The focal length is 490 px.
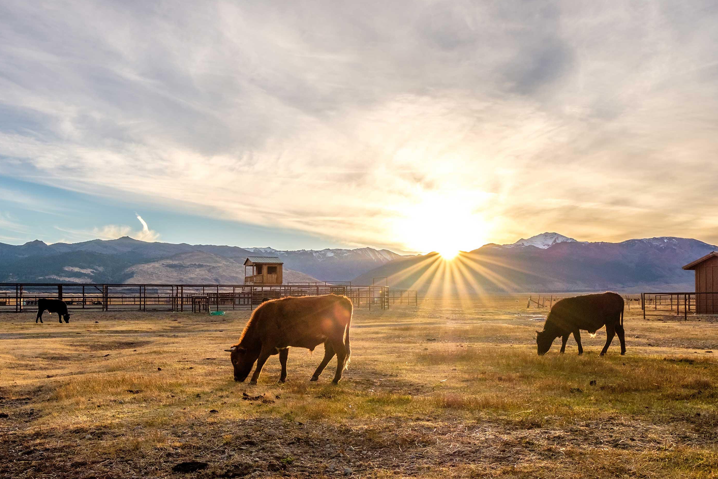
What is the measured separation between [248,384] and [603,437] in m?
7.93

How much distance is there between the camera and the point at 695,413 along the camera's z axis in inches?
326

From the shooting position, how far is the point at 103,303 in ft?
161

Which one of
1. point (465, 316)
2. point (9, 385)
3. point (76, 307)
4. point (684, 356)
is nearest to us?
point (9, 385)

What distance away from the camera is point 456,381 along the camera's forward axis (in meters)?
12.1

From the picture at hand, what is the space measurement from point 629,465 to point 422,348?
13.2 meters

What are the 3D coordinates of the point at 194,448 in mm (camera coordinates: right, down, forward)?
(-2390, 3077, 7103)

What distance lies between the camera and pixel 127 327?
3029 centimetres

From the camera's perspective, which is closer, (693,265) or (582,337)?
(582,337)

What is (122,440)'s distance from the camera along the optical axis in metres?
7.38

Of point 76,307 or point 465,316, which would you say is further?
point 76,307

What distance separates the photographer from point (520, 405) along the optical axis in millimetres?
9165

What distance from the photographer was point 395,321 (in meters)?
36.0

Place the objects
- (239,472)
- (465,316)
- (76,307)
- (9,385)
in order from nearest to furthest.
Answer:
(239,472) → (9,385) → (465,316) → (76,307)

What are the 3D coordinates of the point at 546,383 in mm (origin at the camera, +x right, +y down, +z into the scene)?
(4489, 3458, 11167)

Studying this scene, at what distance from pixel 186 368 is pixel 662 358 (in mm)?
14510

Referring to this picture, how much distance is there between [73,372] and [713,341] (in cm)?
2438

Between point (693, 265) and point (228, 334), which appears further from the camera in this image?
point (693, 265)

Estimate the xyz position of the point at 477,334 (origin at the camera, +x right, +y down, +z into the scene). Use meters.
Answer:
(6.27, 5.06, 25.14)

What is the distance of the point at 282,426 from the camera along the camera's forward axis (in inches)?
321

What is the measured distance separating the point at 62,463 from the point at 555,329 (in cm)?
1510

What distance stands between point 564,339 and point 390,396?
9.42 m

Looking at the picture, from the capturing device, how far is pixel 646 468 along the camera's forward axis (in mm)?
5732
